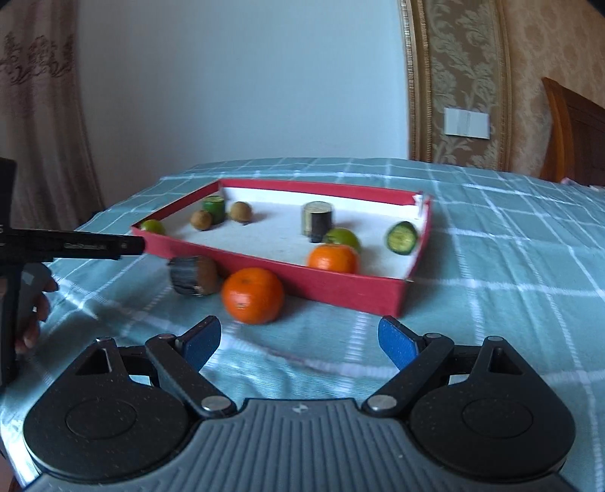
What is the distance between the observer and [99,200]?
3.205ft

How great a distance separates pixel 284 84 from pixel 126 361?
3.035 ft

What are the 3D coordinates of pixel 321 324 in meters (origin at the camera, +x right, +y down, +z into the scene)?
(0.016, 0.052, 0.199)

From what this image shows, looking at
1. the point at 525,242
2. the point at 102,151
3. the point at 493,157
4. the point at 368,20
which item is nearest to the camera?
the point at 525,242

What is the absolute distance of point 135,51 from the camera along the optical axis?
2.362 ft

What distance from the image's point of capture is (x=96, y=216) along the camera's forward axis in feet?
1.594

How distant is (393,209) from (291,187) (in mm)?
146

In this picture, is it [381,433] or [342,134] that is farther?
[342,134]

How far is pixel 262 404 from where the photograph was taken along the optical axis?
55 mm

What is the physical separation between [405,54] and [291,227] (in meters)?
0.722

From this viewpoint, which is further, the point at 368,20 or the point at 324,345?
the point at 368,20

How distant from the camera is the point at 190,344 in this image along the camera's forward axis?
94mm

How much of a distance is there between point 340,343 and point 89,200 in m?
1.243

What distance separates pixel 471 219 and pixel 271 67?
77.7 cm

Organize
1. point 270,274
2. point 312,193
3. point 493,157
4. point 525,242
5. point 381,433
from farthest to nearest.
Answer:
point 493,157 → point 312,193 → point 525,242 → point 270,274 → point 381,433

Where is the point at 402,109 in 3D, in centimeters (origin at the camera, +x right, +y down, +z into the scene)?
(33.9, -47.1, 80.9)

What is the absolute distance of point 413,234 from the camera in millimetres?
254

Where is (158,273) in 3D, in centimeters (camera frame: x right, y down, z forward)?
(-15.1, 2.3, 27.6)

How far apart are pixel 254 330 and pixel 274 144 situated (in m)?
0.820

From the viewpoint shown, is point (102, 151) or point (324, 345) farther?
point (102, 151)

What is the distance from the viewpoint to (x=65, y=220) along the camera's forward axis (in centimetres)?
83.2

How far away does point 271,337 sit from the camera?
0.626 ft

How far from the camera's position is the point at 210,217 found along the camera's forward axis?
0.348 metres
